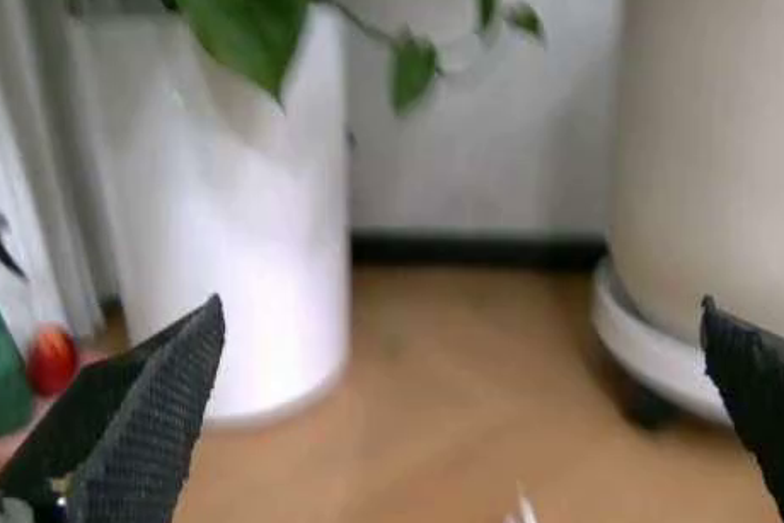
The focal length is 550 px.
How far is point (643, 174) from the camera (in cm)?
70.8
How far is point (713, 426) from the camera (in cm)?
76.4
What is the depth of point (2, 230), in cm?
81.9
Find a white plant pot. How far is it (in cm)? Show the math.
Pixel: (224, 183)
Edge pixels: (108, 221), (345, 214)
Size in pixels = sqrt((345 - 108)^2 + (221 - 214)^2) = 237 px
Real size: about 32.5 cm
Depth = focal length * real size / size in pixels = 550 * 32.5 / 237 = 75.4 cm
